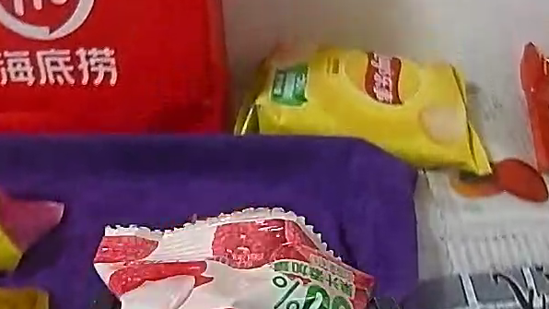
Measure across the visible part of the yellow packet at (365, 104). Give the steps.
True size ≈ 16.5 cm
Opposite edges: (257, 87), (470, 122)
Size in the image = √((470 - 257)² + (122 - 87)²) = 216 px
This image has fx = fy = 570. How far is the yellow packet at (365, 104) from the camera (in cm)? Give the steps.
Depth = focal length · true size / size in the image = 570 · 16.5 / 216 = 43.5 cm
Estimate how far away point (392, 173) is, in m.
0.37
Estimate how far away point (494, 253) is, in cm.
34.7
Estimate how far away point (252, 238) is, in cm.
11.7
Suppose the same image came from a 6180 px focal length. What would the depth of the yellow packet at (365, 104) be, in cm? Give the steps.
Depth = focal length · true size / size in the image = 6180 · 16.5 / 216 = 472.1 cm
